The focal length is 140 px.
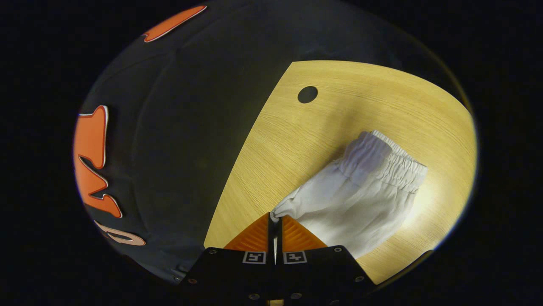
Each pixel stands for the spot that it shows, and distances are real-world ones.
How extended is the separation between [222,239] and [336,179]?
47.2 cm

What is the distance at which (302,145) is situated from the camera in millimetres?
274

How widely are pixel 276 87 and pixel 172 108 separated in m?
0.316

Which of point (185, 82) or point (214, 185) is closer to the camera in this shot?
point (185, 82)

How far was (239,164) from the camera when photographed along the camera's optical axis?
0.415 m

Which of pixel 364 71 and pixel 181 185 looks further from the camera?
pixel 181 185

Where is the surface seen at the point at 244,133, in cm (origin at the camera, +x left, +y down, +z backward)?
(8.5, -8.0, -40.3)

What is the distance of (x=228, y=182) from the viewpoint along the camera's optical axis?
0.440 meters

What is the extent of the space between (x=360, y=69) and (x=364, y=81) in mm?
53

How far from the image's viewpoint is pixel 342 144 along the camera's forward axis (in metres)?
0.214

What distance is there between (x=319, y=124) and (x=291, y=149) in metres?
0.085

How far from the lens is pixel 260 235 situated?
0.306 ft

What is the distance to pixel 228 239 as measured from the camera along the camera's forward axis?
37.5 centimetres

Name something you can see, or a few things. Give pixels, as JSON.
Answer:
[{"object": "trousers", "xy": [356, 204]}, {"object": "elastic waistband", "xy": [398, 166]}]

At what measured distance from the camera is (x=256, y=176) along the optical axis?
0.347 m

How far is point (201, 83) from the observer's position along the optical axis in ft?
0.799

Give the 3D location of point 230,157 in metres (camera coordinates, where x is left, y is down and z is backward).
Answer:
(0.130, 0.002, -0.413)

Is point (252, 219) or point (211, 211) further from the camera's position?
point (211, 211)
